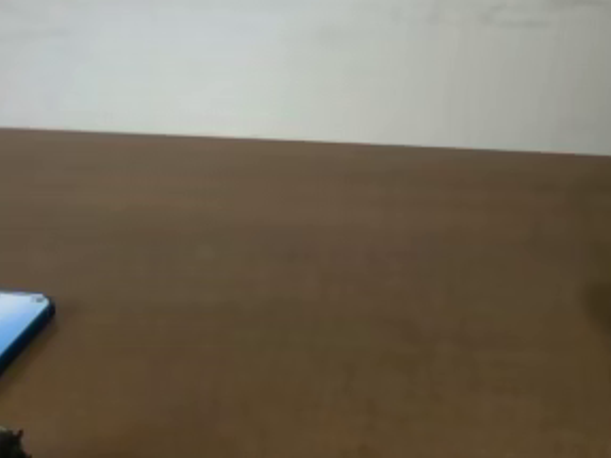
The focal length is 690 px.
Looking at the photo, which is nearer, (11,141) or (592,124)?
(592,124)

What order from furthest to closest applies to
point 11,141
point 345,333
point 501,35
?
point 11,141 > point 501,35 > point 345,333

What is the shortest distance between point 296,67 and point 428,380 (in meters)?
0.34

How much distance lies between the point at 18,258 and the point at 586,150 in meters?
0.46

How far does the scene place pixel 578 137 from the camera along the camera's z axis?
586 millimetres

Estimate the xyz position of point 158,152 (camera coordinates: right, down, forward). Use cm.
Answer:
(-12.9, -6.9, 62.7)

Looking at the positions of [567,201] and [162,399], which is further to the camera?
[567,201]

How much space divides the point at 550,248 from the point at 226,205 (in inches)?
9.45

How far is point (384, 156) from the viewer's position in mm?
603

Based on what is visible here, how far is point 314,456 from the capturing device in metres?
0.32

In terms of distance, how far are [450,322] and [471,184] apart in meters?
0.19

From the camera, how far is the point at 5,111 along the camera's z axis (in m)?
0.68

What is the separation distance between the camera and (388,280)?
1.436 feet

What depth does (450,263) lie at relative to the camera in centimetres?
45.2

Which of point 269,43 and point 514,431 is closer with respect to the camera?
point 514,431

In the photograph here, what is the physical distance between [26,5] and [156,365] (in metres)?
0.40

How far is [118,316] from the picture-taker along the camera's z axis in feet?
1.37

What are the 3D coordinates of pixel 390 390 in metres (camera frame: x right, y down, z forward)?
(0.044, 0.082, 0.350)

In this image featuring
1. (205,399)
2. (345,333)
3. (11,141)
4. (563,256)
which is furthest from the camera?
(11,141)

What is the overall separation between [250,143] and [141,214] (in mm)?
146

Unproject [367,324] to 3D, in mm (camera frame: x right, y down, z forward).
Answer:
(37, 55, 399)

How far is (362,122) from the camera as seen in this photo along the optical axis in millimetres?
617

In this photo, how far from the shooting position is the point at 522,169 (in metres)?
0.57
